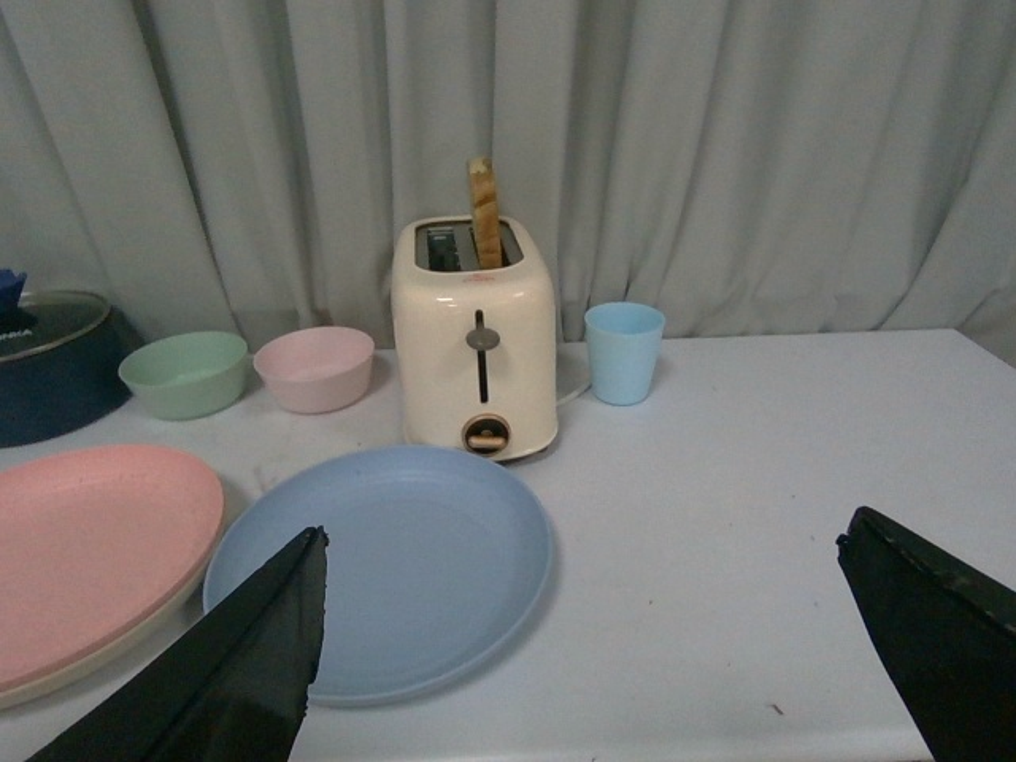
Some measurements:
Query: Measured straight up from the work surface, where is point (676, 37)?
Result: 12.8 inches
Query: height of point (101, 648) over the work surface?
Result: 1.2 inches
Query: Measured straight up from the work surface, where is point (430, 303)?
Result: 6.1 inches
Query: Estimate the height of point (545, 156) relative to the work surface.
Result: 8.9 inches
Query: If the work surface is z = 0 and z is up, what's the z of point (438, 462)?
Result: 0.9 inches
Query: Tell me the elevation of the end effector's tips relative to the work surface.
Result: 10.4 inches
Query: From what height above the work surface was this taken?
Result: 13.1 inches
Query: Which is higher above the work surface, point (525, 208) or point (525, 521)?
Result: Point (525, 208)
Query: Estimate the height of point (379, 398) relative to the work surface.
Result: 0.0 inches
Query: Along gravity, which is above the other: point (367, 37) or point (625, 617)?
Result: Point (367, 37)
